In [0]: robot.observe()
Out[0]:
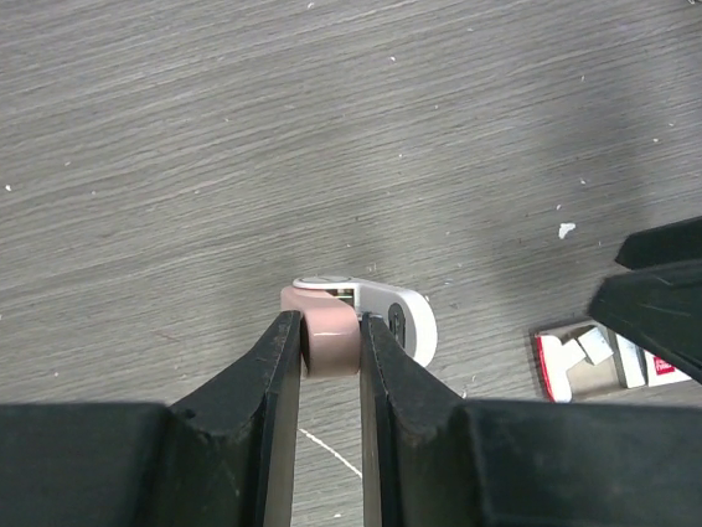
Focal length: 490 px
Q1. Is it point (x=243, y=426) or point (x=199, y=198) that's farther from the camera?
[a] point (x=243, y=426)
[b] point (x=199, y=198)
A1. [b] point (x=199, y=198)

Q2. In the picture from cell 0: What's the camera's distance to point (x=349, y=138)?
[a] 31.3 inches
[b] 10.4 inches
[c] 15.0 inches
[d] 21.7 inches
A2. [b] 10.4 inches

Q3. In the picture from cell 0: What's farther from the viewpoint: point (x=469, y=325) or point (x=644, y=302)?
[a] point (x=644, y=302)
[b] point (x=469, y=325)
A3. [b] point (x=469, y=325)

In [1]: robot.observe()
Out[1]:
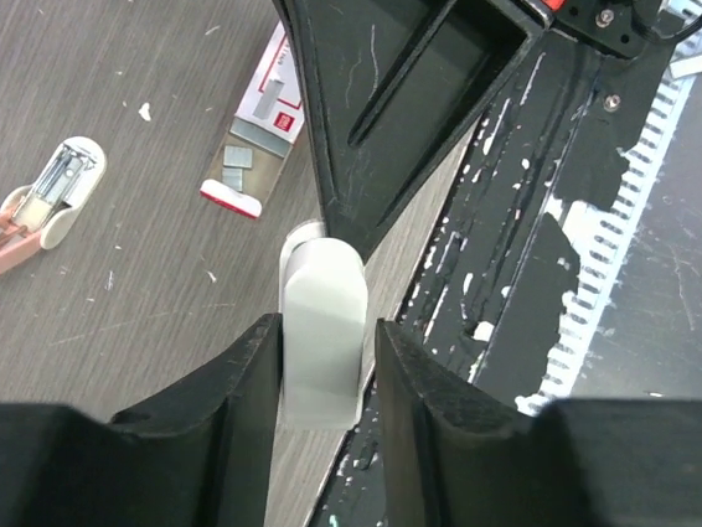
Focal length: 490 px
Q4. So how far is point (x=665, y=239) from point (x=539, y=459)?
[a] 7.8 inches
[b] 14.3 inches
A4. [b] 14.3 inches

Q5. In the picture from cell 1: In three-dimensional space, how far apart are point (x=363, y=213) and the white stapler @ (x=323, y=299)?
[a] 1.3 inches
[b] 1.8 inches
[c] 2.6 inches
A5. [a] 1.3 inches

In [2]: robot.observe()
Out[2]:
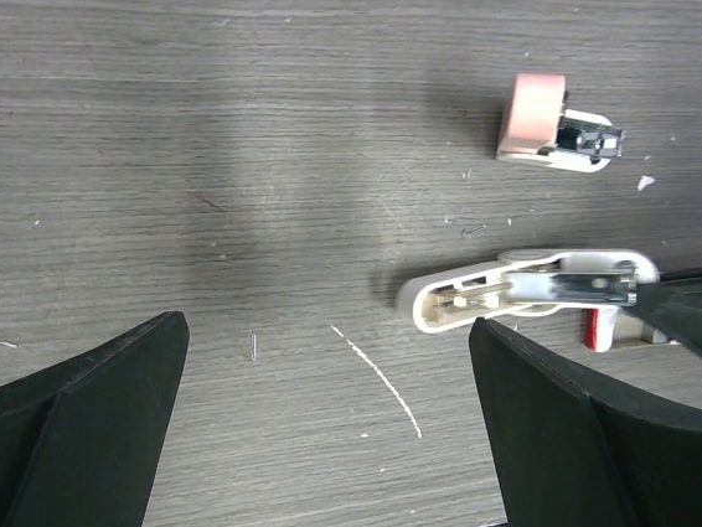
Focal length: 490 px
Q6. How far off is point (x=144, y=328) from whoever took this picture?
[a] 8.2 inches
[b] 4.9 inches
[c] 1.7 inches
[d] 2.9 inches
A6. [b] 4.9 inches

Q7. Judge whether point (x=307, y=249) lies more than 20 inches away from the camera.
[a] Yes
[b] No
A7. [b] No

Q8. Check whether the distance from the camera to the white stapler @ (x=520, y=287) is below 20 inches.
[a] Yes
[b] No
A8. [a] Yes

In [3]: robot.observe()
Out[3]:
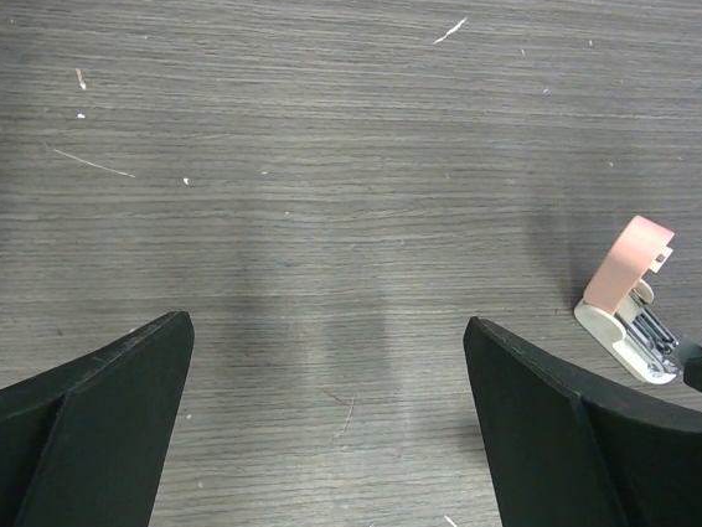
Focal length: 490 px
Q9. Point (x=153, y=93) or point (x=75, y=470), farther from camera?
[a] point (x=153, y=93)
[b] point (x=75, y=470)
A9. [a] point (x=153, y=93)

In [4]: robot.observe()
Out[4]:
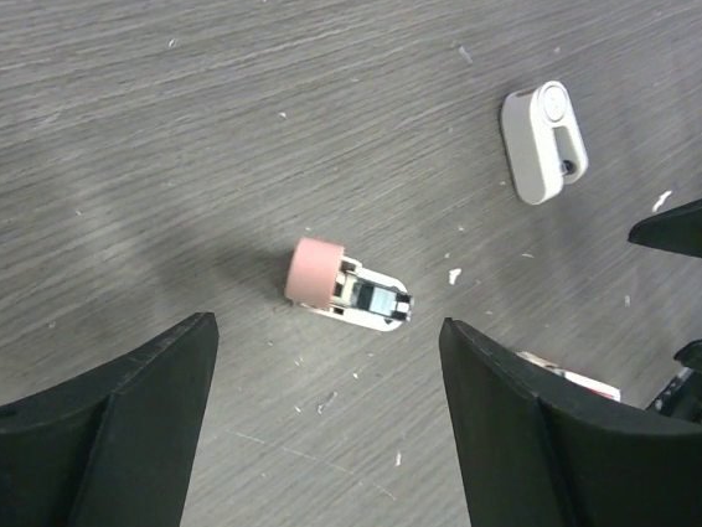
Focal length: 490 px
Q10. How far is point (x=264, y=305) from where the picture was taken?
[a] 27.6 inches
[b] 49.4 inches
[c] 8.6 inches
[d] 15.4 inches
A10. [c] 8.6 inches

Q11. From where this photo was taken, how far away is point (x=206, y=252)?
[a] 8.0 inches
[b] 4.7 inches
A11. [a] 8.0 inches

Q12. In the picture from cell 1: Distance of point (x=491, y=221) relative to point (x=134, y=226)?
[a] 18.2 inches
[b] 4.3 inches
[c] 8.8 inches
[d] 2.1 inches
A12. [c] 8.8 inches

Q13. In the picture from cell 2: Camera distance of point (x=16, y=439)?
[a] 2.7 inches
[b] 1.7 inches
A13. [a] 2.7 inches

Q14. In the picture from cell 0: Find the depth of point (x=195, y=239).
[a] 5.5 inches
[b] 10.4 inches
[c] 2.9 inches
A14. [b] 10.4 inches

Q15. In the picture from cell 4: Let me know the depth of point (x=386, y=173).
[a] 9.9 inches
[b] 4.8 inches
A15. [a] 9.9 inches

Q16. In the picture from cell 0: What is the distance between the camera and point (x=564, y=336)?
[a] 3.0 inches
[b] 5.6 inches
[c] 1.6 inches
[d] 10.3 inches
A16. [d] 10.3 inches

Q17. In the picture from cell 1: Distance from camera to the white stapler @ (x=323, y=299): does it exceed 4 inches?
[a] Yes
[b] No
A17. [a] Yes

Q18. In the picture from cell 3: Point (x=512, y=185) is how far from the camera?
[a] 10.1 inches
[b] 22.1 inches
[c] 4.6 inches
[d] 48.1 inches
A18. [a] 10.1 inches

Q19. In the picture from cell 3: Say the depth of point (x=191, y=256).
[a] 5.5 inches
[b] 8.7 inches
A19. [b] 8.7 inches

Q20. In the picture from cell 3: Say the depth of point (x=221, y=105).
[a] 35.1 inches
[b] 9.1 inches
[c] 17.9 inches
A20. [b] 9.1 inches

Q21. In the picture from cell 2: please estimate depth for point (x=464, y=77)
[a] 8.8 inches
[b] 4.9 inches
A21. [a] 8.8 inches

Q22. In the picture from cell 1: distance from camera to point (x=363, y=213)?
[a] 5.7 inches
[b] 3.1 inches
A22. [a] 5.7 inches

